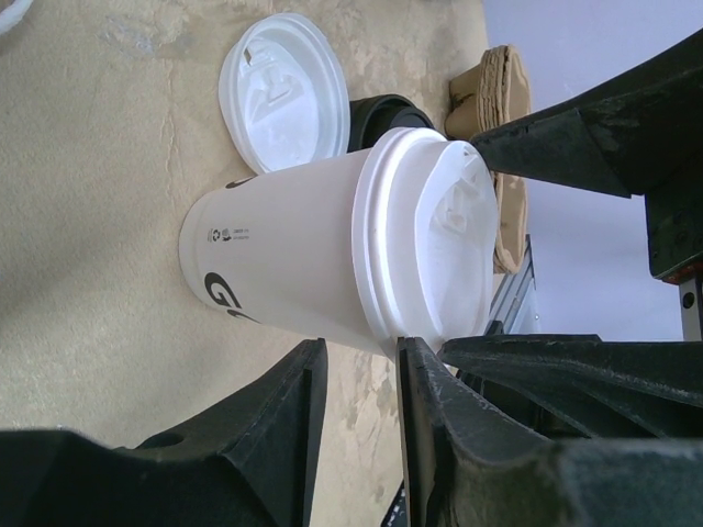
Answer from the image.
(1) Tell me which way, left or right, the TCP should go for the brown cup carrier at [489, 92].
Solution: right
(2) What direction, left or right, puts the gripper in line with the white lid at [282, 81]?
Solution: left
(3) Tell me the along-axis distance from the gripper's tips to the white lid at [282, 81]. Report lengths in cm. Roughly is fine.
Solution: about 16 cm
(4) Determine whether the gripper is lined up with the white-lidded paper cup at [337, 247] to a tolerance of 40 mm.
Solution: yes
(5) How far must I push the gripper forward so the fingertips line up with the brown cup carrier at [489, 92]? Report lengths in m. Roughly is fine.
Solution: about 0.32 m
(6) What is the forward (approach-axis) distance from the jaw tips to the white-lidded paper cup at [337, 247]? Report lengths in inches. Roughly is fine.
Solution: about 1 in
